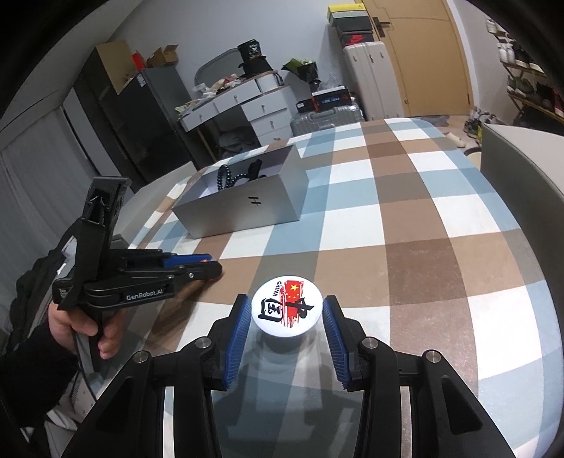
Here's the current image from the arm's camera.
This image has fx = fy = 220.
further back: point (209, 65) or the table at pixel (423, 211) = point (209, 65)
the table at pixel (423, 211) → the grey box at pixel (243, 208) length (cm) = 20.5
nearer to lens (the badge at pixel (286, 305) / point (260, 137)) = badge at pixel (286, 305)
